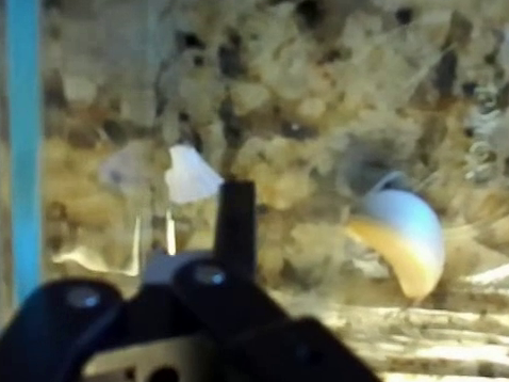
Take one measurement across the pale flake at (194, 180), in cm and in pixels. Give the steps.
Actual span ~ 1.4 cm
Edges: (186, 144), (199, 202)
Span in pixels = sqrt((199 - 186)**2 + (202 - 144)**2) = 59 px
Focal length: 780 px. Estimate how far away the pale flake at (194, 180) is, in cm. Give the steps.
Distance = focal length * actual span / span in pixels = 780 * 1.4 / 59 = 18.5 cm
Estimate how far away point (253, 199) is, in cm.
15.1
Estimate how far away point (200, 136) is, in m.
0.175
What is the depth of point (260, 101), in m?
0.173
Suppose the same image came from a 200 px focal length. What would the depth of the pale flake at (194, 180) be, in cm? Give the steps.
Distance = focal length * actual span / span in pixels = 200 * 1.4 / 59 = 4.7 cm
